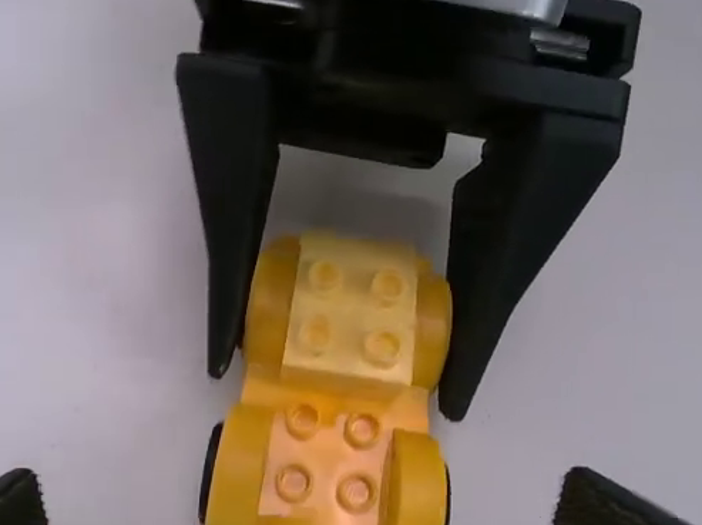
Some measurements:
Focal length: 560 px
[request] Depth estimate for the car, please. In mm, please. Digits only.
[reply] 146
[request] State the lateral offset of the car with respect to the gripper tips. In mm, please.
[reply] right: 8
